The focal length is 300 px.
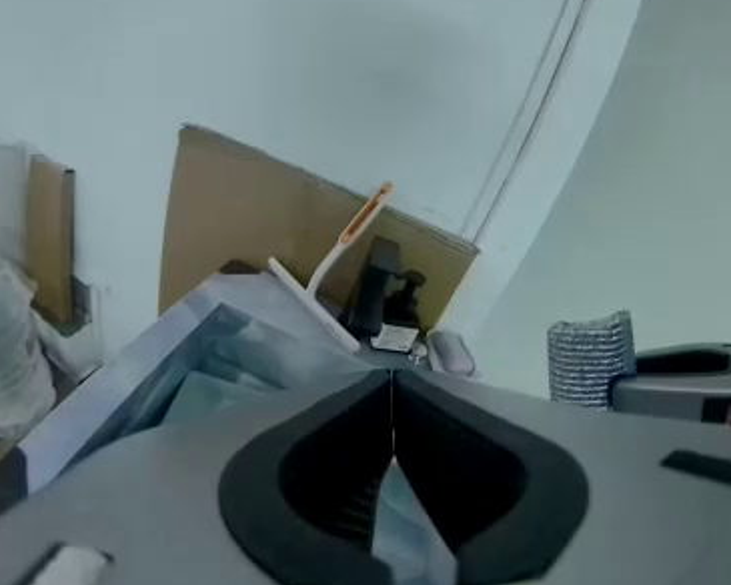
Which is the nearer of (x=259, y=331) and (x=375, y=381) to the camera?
(x=375, y=381)

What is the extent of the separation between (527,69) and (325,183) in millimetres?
406

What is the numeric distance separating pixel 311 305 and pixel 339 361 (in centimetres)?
10.5

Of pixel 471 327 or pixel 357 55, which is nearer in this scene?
pixel 357 55

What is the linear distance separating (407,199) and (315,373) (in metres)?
0.34

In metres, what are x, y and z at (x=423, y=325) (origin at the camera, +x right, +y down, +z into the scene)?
(0.113, 0.067, 0.598)

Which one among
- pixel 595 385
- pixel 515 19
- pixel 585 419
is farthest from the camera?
pixel 515 19

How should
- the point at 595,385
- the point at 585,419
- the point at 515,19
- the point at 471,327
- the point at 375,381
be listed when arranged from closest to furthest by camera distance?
the point at 585,419 → the point at 375,381 → the point at 595,385 → the point at 515,19 → the point at 471,327

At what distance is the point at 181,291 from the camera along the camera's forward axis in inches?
26.07

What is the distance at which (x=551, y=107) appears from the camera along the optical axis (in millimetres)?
386

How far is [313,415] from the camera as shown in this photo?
3.25 inches

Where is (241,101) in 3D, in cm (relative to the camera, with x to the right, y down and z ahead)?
(-23.5, -33.7, 46.0)

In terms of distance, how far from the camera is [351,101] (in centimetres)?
44.0

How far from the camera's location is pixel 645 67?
0.34 m

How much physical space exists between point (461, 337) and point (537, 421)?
1.822 ft

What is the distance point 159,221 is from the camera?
1.990 ft

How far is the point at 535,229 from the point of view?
0.49 metres

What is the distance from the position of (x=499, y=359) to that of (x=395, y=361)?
30.9cm

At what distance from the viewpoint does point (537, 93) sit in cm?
38.9

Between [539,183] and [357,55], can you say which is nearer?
[357,55]

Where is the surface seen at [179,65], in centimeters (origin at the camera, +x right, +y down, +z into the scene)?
(-38.0, -42.3, 43.7)

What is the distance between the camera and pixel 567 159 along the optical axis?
42.1 cm

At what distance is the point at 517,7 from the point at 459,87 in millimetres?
182
